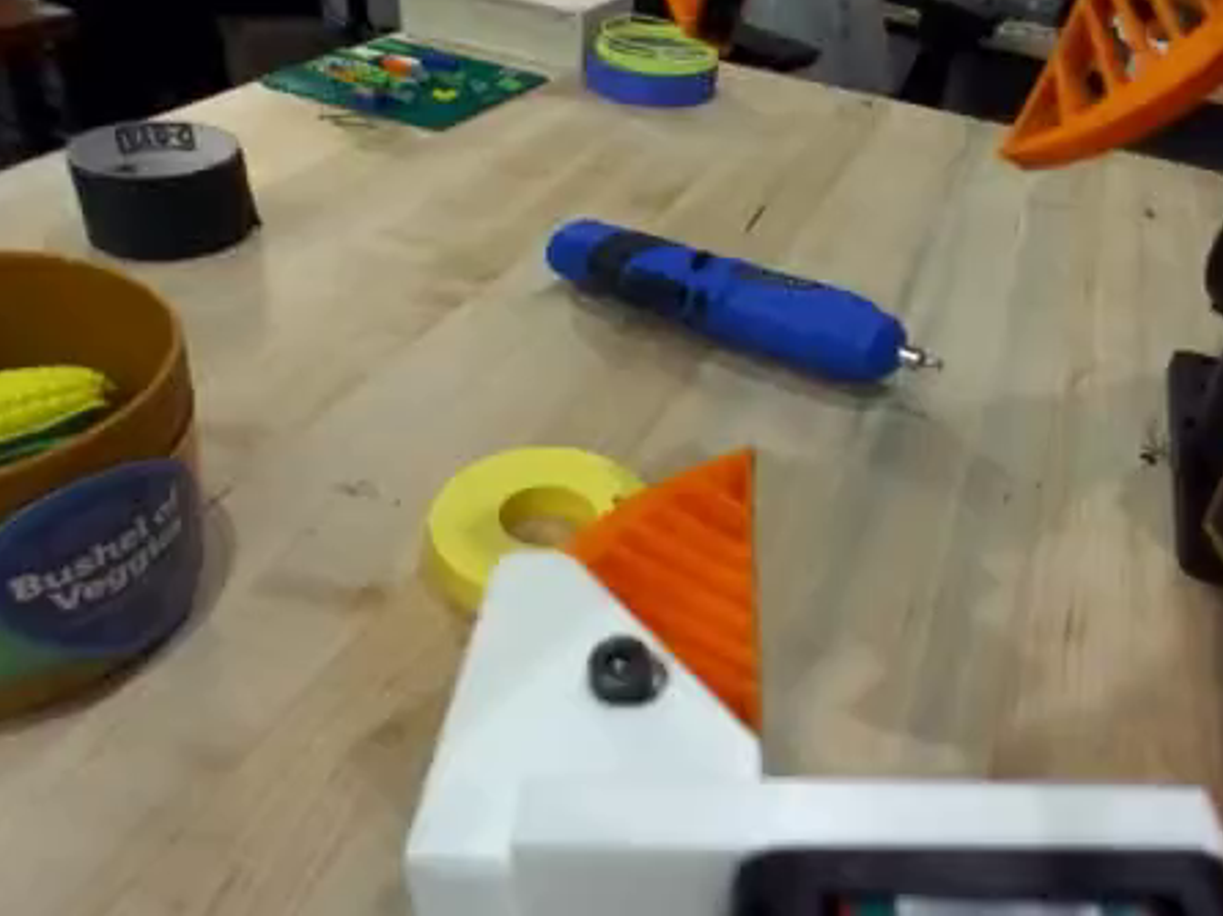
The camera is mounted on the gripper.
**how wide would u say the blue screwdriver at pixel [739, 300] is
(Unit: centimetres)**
4.6 cm.

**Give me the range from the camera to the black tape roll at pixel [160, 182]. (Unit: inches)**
20.6 in.

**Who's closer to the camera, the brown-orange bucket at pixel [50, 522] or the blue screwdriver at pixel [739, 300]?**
The brown-orange bucket.

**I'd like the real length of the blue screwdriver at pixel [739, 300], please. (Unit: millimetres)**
221 mm.

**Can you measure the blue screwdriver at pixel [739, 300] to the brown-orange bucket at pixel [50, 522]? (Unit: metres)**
0.320 m.

